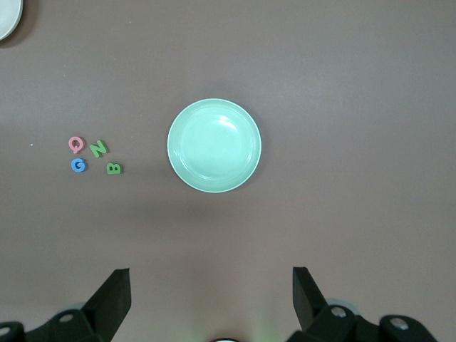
**Question:** If the pink Q-shaped letter must end up exactly halfway across the photo, which way does it travel, left or right?
**Answer:** right

**Question:** A crop window starts centred on the image; to bring it closer to the pink Q-shaped letter, should it slide right or left?
**Answer:** left

